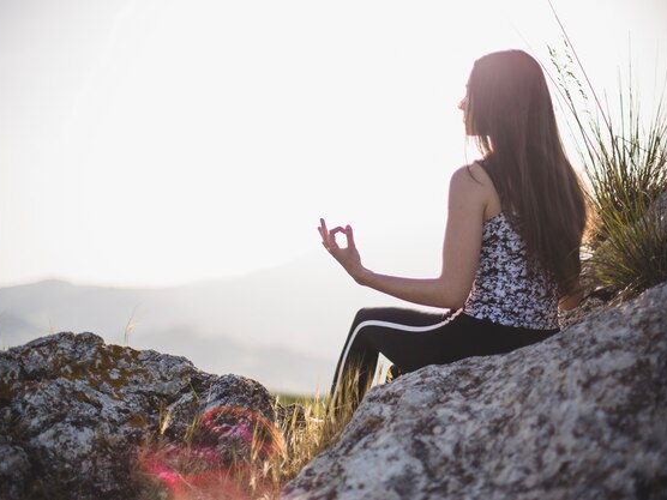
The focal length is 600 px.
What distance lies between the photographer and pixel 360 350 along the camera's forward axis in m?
3.75

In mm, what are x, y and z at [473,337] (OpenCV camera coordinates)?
(749, 470, 3251)

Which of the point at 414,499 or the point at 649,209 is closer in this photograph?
the point at 414,499

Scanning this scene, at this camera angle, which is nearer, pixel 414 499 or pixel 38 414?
pixel 414 499

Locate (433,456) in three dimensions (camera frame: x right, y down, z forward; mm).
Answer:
(406, 838, 2456)

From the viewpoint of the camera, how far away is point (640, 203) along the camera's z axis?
3747mm

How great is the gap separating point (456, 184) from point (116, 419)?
7.78ft

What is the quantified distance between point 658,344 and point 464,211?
1.11 metres

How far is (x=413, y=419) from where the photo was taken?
8.89 feet

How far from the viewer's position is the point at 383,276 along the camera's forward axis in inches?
128

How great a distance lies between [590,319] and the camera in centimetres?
274

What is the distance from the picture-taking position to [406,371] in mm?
3495

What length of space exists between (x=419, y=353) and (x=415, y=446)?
34.5 inches

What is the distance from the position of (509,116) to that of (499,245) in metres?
0.69

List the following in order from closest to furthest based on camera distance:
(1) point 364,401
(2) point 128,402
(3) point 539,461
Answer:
1. (3) point 539,461
2. (1) point 364,401
3. (2) point 128,402

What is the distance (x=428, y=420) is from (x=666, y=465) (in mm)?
1001

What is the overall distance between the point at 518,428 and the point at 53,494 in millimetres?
2386

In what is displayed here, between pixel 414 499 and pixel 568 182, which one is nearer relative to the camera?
pixel 414 499

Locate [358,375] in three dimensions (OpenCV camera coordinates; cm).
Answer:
(14, 74, 354)

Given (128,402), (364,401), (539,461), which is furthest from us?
(128,402)

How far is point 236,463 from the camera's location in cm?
354

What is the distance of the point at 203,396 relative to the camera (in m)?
4.00

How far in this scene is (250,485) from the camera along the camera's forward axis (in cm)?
338
